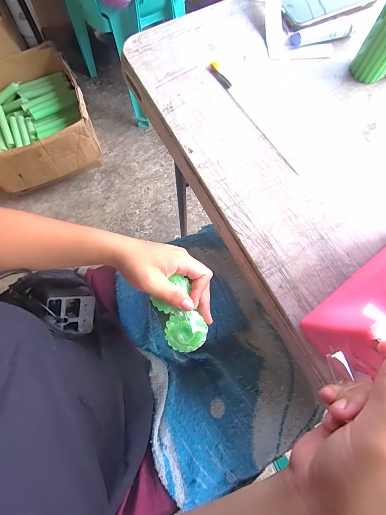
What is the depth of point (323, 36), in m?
0.380
